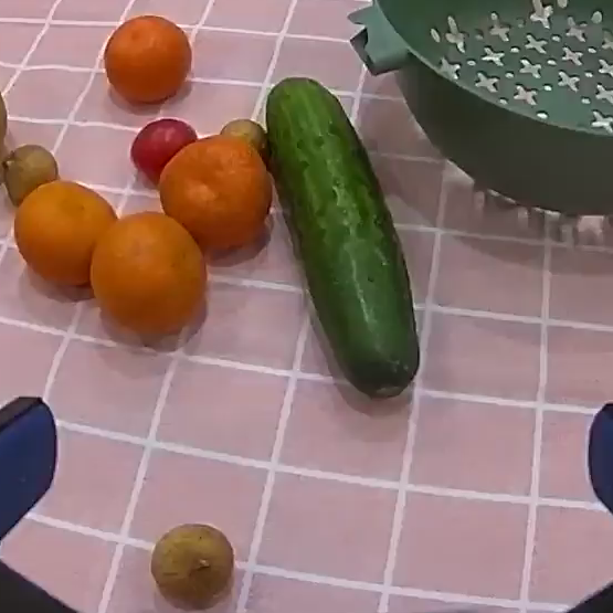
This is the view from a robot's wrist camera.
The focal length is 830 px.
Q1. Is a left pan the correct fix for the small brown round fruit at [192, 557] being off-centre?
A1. yes

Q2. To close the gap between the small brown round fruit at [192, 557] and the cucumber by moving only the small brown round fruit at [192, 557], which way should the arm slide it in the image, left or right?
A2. right

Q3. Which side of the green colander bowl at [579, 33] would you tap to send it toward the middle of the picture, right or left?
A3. right

